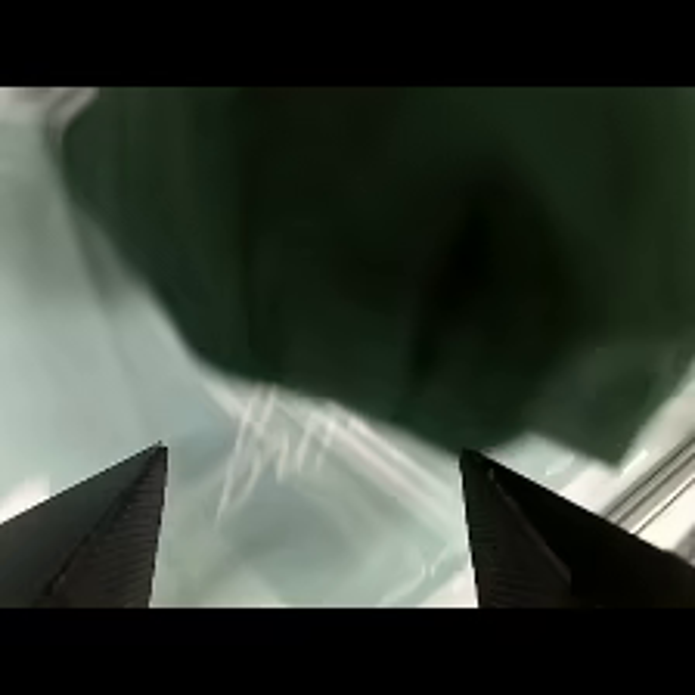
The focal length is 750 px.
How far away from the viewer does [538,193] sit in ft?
0.859

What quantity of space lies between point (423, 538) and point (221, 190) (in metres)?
0.192

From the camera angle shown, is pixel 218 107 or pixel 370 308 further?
pixel 370 308

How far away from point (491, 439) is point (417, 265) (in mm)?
109

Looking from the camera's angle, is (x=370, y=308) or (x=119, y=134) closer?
(x=119, y=134)

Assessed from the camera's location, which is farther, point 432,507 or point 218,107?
point 432,507

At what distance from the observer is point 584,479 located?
0.397 m

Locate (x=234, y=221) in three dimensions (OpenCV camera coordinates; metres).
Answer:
(-0.023, -0.035, 0.189)

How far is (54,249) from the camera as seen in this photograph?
6.44 inches

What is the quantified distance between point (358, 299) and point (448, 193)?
44mm

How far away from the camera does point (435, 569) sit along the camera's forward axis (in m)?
0.338

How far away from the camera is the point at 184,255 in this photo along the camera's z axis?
0.184 metres

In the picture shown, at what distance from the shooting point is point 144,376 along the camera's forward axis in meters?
0.191

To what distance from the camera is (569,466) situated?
1.239ft

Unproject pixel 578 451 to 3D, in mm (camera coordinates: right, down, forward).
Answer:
(129, 47, 377)

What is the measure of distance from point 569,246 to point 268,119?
0.152 meters

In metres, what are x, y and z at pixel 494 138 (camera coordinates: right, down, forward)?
(0.054, -0.070, 0.235)

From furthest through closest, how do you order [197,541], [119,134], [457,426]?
[457,426]
[197,541]
[119,134]

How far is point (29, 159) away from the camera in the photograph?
154 millimetres

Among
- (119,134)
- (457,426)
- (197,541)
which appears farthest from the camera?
(457,426)

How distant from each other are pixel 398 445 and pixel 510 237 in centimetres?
8.5

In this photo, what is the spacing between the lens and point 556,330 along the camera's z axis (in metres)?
0.310
